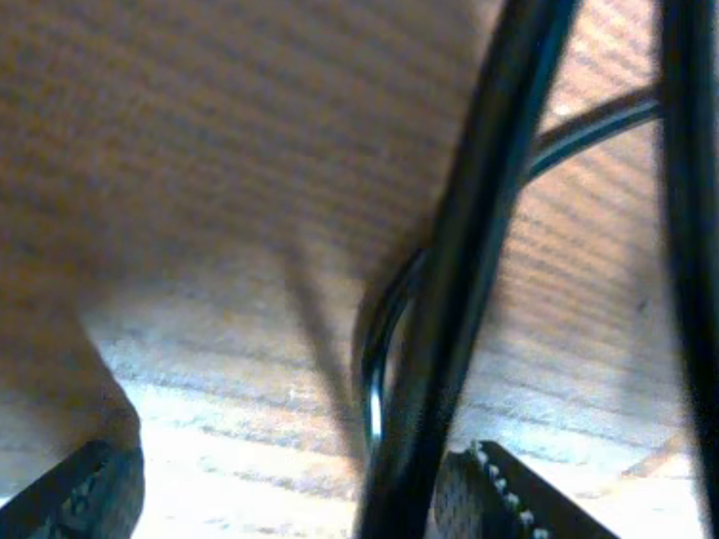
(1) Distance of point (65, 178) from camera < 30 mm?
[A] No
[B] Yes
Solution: A
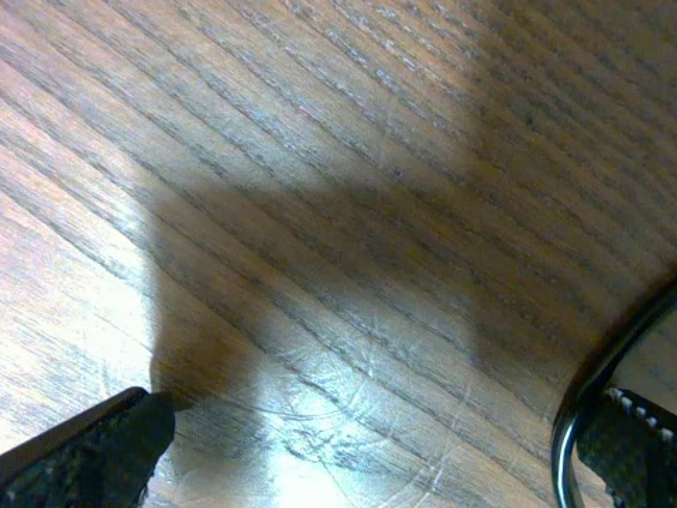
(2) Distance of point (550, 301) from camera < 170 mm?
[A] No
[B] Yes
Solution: B
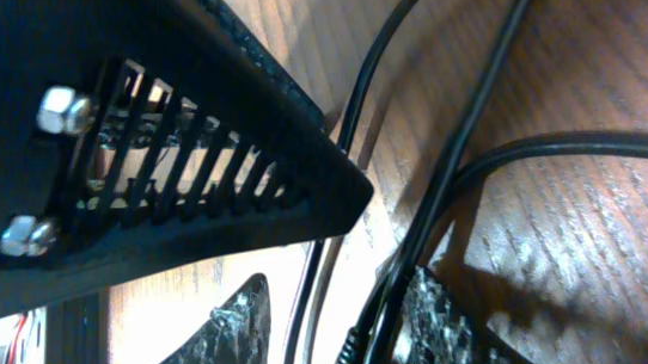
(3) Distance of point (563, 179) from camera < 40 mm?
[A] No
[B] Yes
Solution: A
